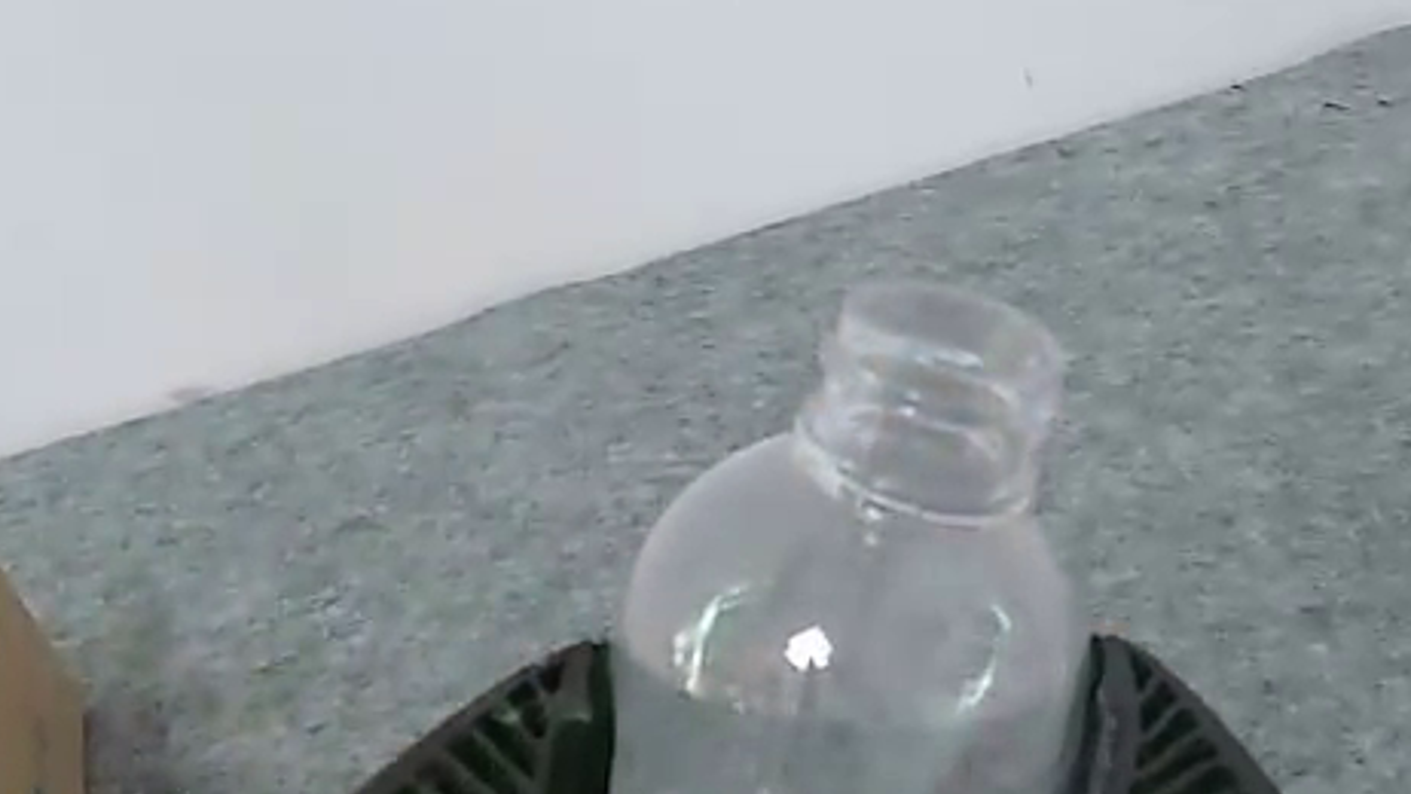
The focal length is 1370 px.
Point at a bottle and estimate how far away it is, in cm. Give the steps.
Position in the image: (844, 664)
Edge pixels: (614, 676), (1057, 780)
Span in pixels = √((1057 - 614)² + (780 - 676)²) = 455 px
Actual span ≈ 4.3 cm
Distance from the camera = focal length × actual span / span in pixels = 1370 × 4.3 / 455 = 12.9 cm
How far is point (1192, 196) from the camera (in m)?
0.50
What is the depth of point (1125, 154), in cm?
52.9
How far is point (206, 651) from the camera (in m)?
0.37
